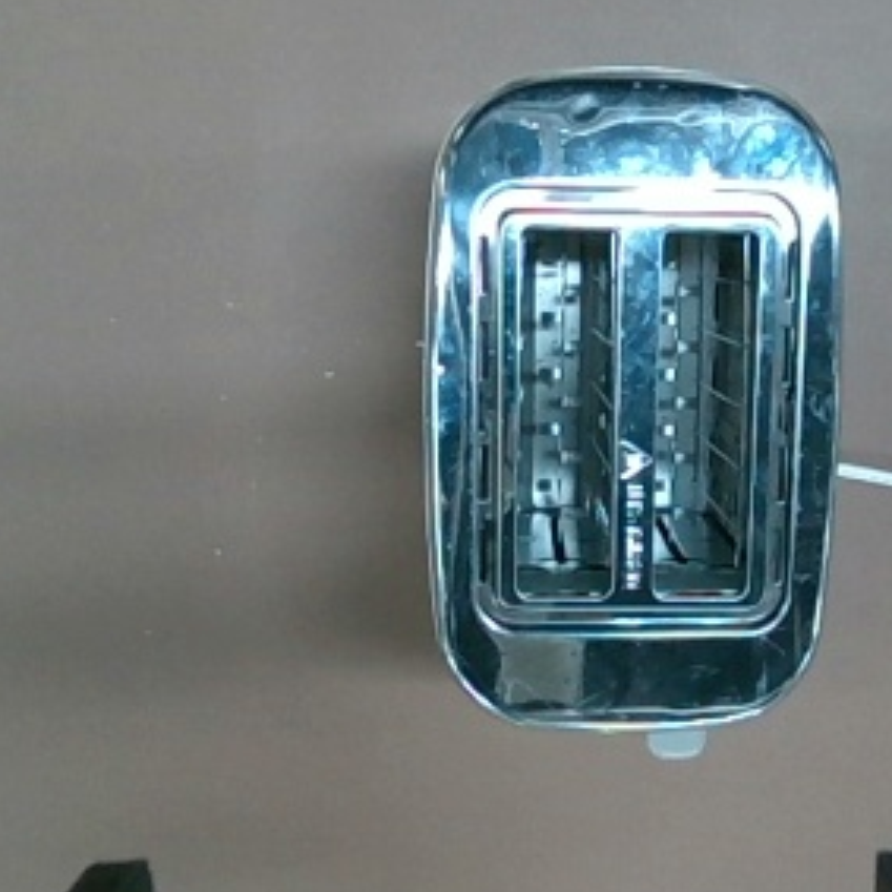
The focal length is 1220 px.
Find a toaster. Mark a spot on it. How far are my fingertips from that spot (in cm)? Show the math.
Where the fingertips would meet: at (516, 877), depth ≈ 16.4 cm
Toaster: at (631, 436), depth ≈ 45.0 cm
Forward = object depth - fingertip depth = 45.0 - 16.4 = 28.6 cm
Right of the fingertips ≈ 2.4 cm
Down from the fingertips ≈ -5.9 cm
Distance = sqrt(forward^2 + right^2 + down^2) = sqrt(28.6^2 + 2.4^2 + (-5.9)^2) = 29.3 cm
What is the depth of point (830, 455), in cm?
46.1
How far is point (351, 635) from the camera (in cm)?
64.4
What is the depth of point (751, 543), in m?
0.466
